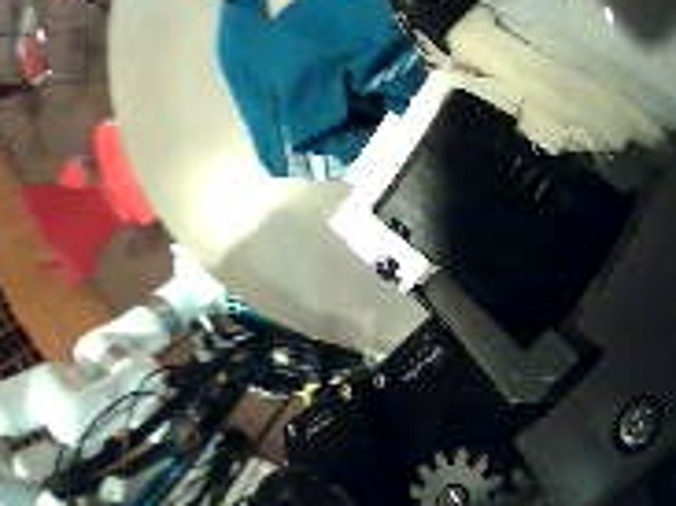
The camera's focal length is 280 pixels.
Prompt: Tell me the distance from the viewpoint to pixel 83,323. Report lengths in metres.
Response: 2.19 m

Prompt: camera to pixel 168,201 distance pls
Report lengths in metres.
Response: 0.44 m

Prompt: need distance pixel 35,116 to pixel 127,278
Report lengths in metres.
Response: 1.98 m

Prompt: Give the depth of pixel 97,289 relative to the camera. Report lengths in metres.
Response: 2.36 m

Prompt: How far is pixel 275,182 from where the picture was taken, in metres?
Response: 0.37 m

Prompt: Work out which of pixel 382,297 and pixel 35,116 is closer to the camera.
Response: pixel 382,297

Prompt: How far into the scene is pixel 127,278, counting from the camera, in metres?
Response: 2.02 m

Prompt: Tell me how far it is between pixel 275,182 and pixel 382,297. Report lengths in metres.
Response: 0.22 m

